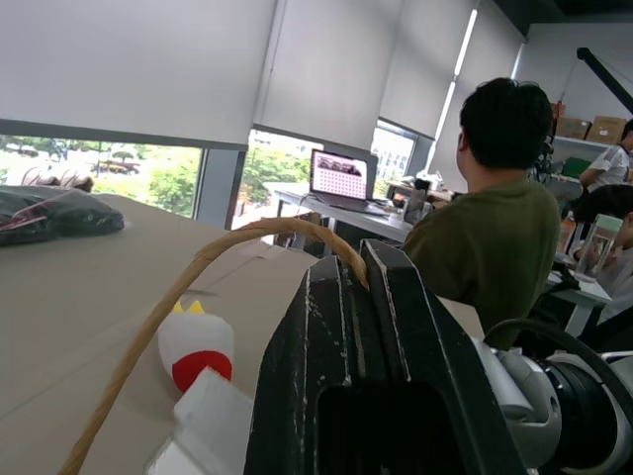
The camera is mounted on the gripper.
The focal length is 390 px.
- From the camera's point of view, is the spot at (474, 205) more than 40 cm away?
- yes
- What is the depth value of the spot at (540, 197) in centimetres?
- 89.2 cm
- what depth is the spot at (447, 313) at
In centimetres, please.
- 6.8 cm
- From where this photo was taken, how far away is the spot at (60, 97) in centimetres?
- 85.2 cm
- From where this photo was taken, how far away is the spot at (52, 96) in centimetres?
- 83.6 cm
